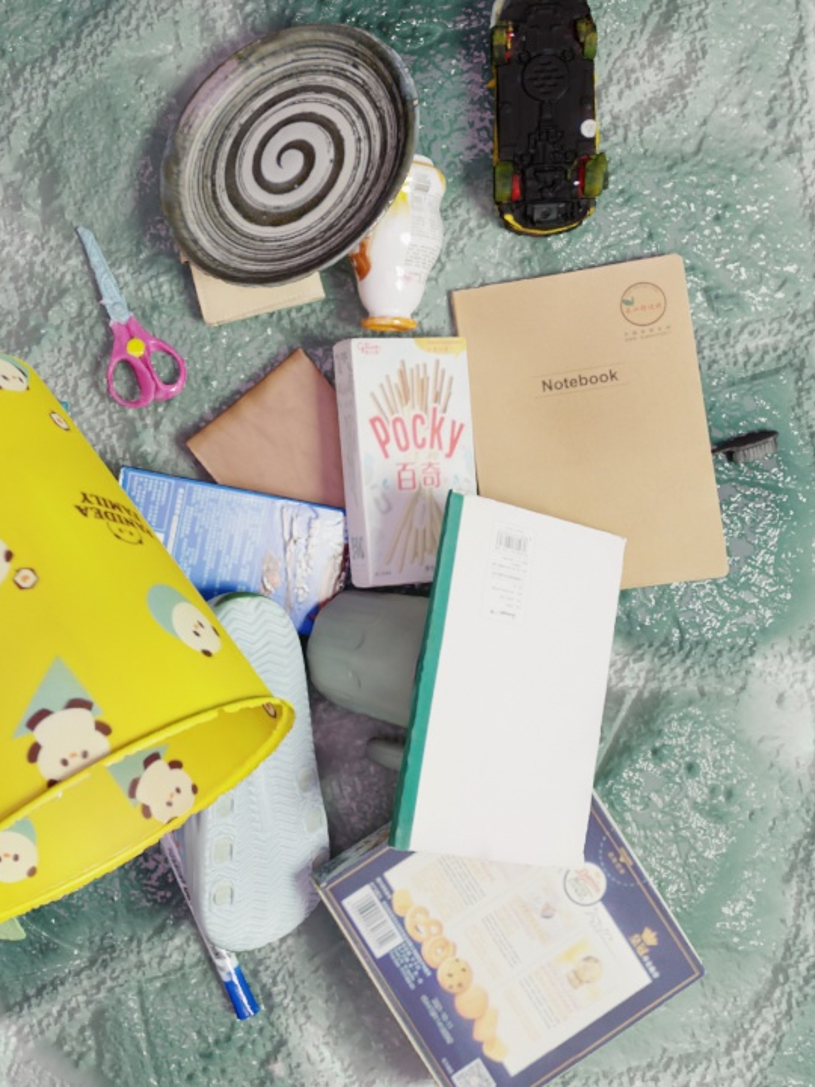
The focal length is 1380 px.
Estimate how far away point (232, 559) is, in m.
0.878
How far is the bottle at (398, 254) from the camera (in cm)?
88.4
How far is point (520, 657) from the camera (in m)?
0.819
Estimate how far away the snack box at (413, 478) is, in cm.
88.7
